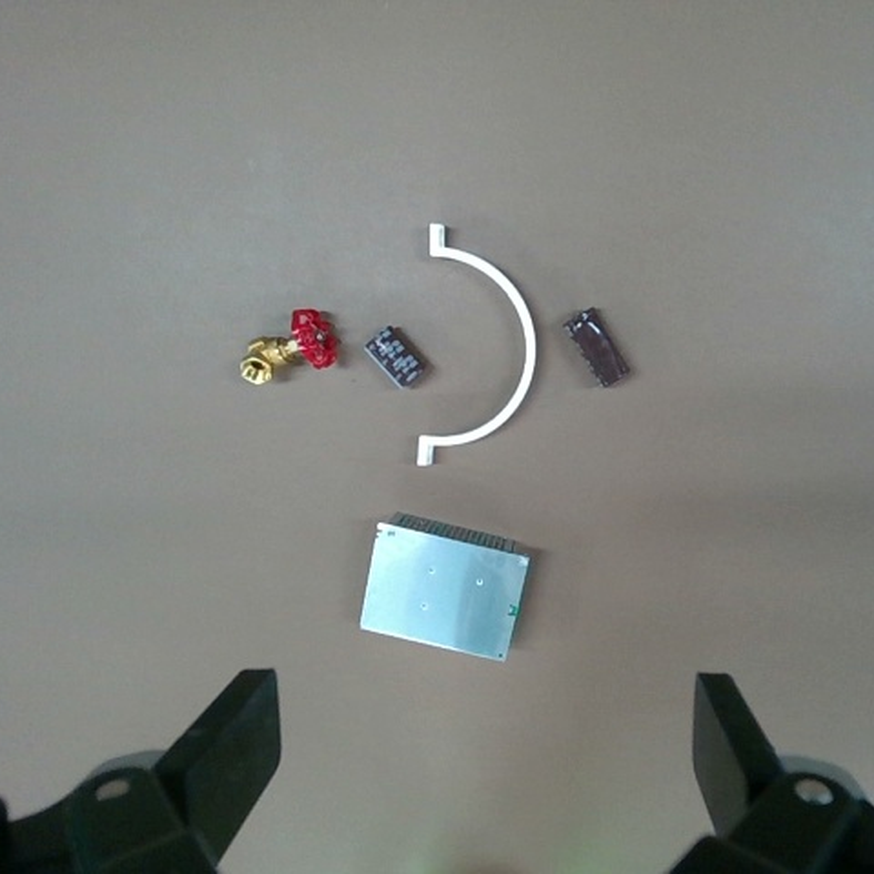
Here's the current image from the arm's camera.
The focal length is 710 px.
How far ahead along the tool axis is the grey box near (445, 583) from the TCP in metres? 0.426
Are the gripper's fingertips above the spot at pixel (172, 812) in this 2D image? yes
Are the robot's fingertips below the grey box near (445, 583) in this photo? yes
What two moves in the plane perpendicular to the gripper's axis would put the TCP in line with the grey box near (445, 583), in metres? left by 0.062; down by 0.093
